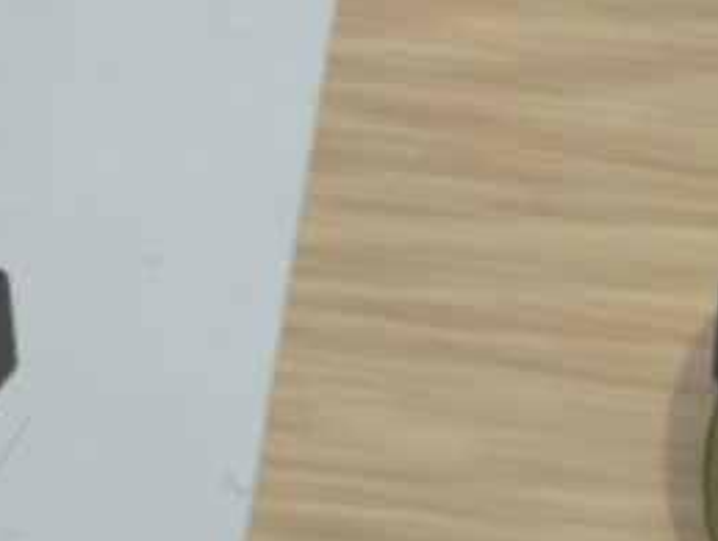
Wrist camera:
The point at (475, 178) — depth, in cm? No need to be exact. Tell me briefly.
Roughly 21 cm.
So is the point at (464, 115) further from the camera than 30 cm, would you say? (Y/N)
N.
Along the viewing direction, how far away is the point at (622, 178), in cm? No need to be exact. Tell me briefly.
About 21 cm.
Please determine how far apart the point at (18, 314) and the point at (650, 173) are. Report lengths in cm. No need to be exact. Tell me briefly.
Roughly 13 cm.
